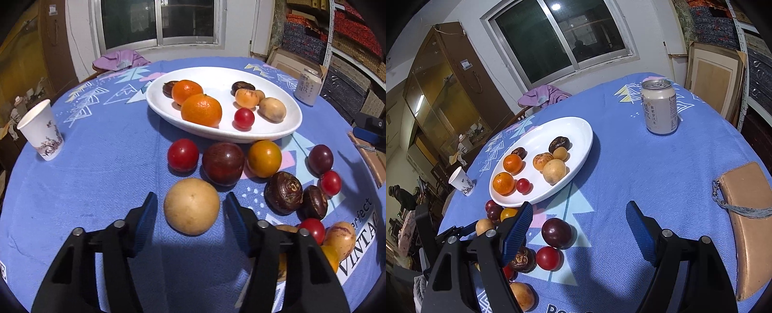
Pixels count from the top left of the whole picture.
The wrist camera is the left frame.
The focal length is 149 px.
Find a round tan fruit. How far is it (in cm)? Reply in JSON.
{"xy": [192, 206], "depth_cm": 9.4}
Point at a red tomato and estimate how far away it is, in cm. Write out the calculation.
Location: (182, 154)
Edge pixels: (183, 138), (183, 173)
Size in pixels = 173 - 138 = 35 px
True size ~ 3.3 cm
Distance from the camera = focal length * true size / size in pixels = 149 * 3.3 / 35 = 14.0 cm
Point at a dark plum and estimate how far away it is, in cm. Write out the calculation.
Location: (223, 163)
Edge pixels: (219, 185), (226, 142)
Size in pixels = sqrt((226 - 219)**2 + (185 - 142)**2) = 44 px
True size ~ 3.8 cm
Distance from the camera = focal length * true size / size in pixels = 149 * 3.8 / 44 = 12.9 cm
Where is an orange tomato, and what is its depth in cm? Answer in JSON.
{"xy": [264, 158], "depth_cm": 12.4}
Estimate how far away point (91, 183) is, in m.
0.14
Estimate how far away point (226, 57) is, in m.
0.51
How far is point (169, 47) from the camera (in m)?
1.01
